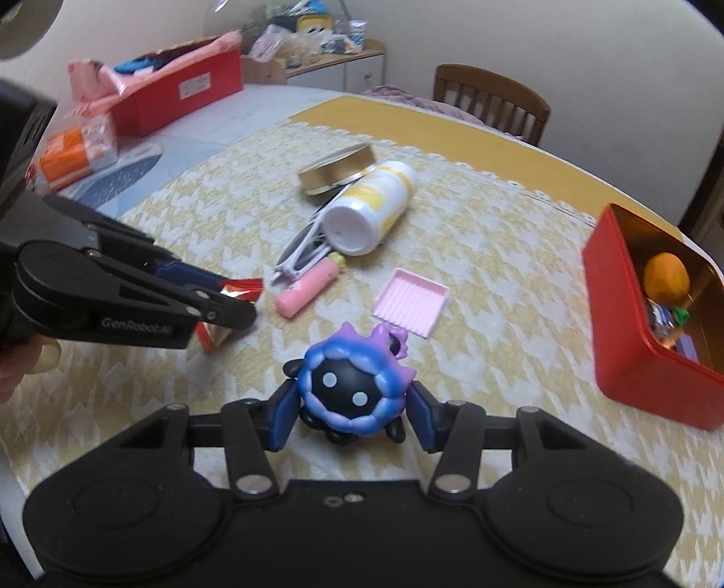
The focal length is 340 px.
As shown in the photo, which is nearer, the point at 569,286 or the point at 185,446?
the point at 185,446

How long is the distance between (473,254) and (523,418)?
213mm

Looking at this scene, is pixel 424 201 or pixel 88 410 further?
pixel 424 201

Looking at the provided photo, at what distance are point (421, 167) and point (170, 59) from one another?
0.517m

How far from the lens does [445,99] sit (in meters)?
1.013

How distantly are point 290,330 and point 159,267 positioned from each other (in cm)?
9.4

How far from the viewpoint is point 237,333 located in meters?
0.215

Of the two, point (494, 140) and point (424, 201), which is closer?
point (424, 201)

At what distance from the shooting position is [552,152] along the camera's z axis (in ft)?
3.147

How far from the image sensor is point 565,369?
0.668 feet

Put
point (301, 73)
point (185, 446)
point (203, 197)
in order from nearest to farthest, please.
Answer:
point (185, 446), point (203, 197), point (301, 73)

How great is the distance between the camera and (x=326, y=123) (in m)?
0.451

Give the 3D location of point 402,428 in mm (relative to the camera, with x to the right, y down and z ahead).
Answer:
(21, 52, 140)

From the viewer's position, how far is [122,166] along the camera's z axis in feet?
1.290

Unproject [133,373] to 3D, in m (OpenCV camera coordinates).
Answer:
(-0.148, 0.043, 0.188)

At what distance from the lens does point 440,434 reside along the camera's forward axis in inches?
3.79

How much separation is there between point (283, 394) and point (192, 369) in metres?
0.108

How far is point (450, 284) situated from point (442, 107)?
0.905 meters

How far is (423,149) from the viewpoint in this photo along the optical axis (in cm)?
40.2

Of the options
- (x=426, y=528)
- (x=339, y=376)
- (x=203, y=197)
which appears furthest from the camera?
(x=203, y=197)

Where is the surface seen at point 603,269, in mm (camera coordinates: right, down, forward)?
(212, -34, 229)

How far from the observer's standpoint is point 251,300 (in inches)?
8.06

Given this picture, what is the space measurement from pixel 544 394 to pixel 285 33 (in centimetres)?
86.3
